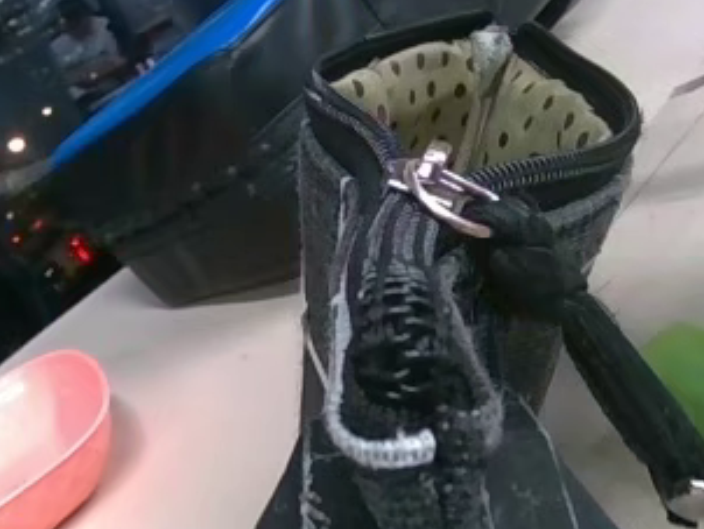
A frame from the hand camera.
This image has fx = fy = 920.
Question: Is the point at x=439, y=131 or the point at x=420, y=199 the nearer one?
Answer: the point at x=420, y=199

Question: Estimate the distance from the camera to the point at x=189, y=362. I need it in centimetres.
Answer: ~43.9 centimeters

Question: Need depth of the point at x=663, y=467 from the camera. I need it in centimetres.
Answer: ~8.7 centimeters

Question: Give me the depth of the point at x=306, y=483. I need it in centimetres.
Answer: ~7.0 centimeters

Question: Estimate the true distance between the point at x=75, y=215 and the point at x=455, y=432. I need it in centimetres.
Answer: ~48.5 centimeters

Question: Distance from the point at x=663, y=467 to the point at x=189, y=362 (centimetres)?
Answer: ~36.9 centimeters

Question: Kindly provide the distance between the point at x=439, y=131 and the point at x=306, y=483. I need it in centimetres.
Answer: ~11.4 centimeters

